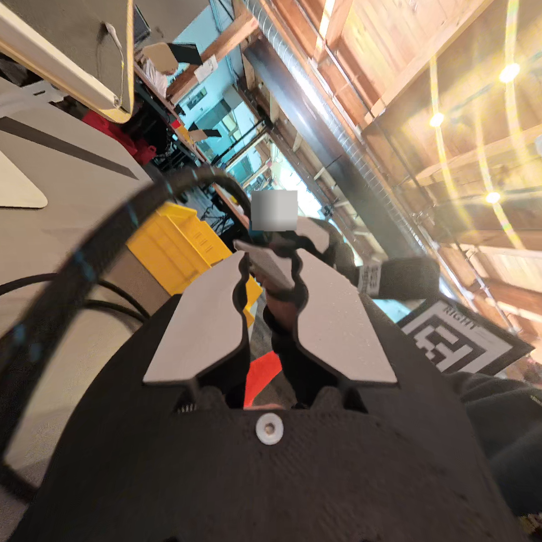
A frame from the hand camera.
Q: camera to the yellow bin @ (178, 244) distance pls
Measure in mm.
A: Approx. 406 mm.
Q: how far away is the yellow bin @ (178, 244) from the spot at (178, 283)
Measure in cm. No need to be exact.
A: Approx. 7 cm.
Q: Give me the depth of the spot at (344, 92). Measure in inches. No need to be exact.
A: Approx. 149 in.
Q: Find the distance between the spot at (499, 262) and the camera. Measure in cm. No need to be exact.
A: Approx. 367 cm.
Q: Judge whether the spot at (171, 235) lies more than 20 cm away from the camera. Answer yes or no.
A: Yes.
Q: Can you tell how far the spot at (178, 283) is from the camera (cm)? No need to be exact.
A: Approx. 43 cm.
